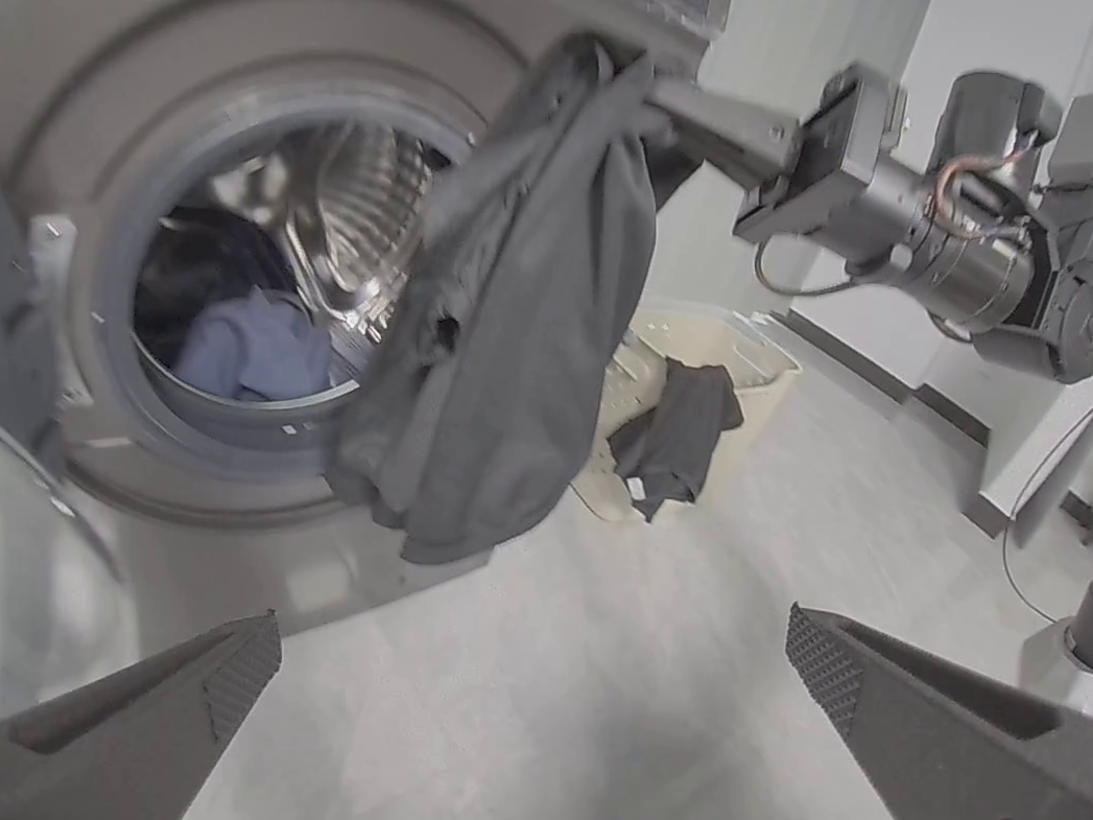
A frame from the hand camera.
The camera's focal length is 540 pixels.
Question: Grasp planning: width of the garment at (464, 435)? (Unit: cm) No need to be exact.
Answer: My estimate is 10 cm.

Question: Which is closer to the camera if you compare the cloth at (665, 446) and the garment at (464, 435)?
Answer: The garment, by the look of it.

